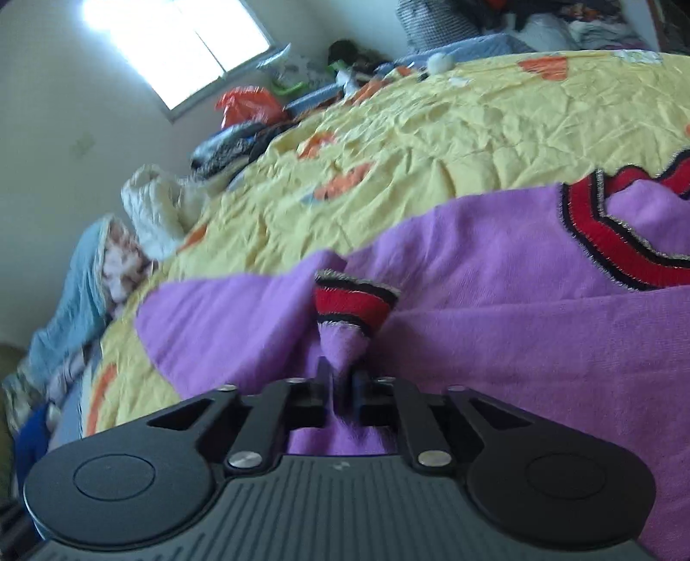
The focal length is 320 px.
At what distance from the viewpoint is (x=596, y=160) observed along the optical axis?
0.575 ft

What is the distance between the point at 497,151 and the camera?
0.246 m

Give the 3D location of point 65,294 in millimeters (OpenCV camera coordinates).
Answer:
(-882, 11, 744)

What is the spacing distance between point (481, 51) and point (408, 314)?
79.1 cm

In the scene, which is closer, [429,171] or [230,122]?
[429,171]

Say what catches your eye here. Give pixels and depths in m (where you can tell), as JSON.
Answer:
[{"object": "red-and-black striped cuff", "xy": [355, 304]}, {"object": "purple sweater", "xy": [495, 353], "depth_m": 0.134}, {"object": "bright window", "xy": [181, 39]}]

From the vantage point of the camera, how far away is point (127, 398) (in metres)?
0.284

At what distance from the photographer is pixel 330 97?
0.891 metres

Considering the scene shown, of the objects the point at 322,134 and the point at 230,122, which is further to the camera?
the point at 230,122

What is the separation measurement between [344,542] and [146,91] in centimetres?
237.4

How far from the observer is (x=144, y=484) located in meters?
0.042

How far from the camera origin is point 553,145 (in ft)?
0.699

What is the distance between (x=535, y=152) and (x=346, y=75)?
65.5cm

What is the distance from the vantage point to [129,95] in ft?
4.764

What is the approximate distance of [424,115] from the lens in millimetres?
363

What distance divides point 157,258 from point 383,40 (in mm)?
2543

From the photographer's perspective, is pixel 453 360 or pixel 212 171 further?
pixel 212 171

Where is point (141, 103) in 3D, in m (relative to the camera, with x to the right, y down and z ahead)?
(-1.304, -1.208, 1.522)
